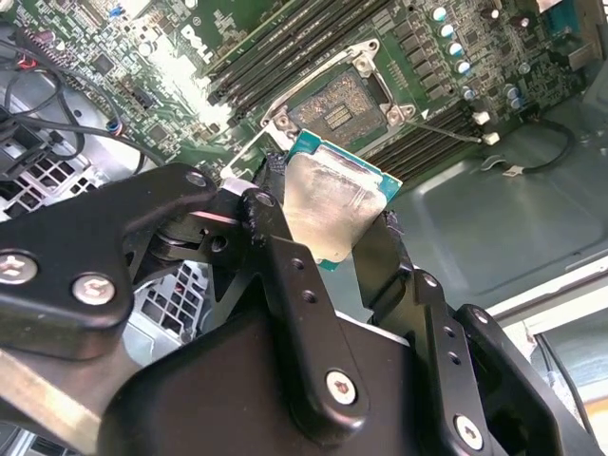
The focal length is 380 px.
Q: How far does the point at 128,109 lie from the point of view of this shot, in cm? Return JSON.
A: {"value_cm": 28.4}
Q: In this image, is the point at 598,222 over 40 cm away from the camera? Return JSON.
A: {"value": false}
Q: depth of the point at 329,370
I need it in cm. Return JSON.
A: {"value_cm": 6.3}
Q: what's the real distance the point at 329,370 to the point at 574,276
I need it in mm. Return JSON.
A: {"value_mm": 178}
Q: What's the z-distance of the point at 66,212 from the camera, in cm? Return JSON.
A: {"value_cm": 7.2}
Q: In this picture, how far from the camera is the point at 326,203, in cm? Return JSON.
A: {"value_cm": 14.6}
